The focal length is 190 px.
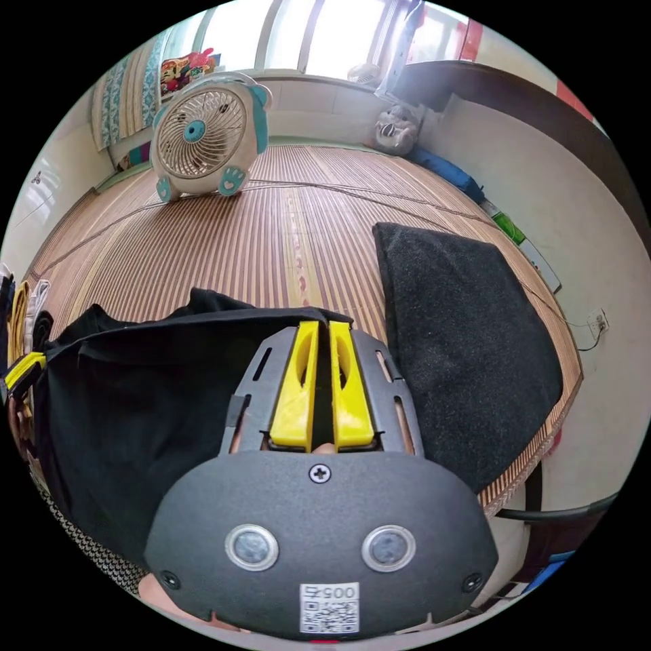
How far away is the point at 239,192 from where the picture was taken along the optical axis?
0.377 metres

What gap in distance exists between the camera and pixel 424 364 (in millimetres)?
174

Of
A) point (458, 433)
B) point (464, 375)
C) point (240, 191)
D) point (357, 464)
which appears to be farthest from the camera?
point (240, 191)

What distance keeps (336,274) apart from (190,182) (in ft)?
1.463

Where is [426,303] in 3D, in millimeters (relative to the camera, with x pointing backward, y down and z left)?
(-207, -32, -119)

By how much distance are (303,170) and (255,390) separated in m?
0.698

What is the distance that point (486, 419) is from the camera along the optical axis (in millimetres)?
151

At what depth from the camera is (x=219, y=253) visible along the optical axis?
10.41 inches

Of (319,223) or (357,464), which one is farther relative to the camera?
(319,223)

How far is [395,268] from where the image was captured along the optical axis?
0.700ft

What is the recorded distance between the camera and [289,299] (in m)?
0.239

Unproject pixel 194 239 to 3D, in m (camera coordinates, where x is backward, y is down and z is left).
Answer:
(-0.277, -0.167, 0.245)

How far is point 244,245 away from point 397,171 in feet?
2.830

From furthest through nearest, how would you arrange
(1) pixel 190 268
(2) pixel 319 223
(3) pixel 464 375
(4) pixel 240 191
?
(4) pixel 240 191, (2) pixel 319 223, (1) pixel 190 268, (3) pixel 464 375

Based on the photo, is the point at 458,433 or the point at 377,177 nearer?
the point at 458,433

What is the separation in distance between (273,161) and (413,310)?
2.520 feet

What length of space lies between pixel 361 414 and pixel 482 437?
0.617 ft

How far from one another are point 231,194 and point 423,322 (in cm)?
50.4

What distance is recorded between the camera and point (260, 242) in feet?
0.939

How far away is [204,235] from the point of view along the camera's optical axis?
0.284 metres

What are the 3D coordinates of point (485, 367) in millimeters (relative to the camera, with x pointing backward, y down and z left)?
(-187, 47, -200)

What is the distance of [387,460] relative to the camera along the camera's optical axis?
1.85 inches

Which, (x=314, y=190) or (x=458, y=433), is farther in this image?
(x=314, y=190)
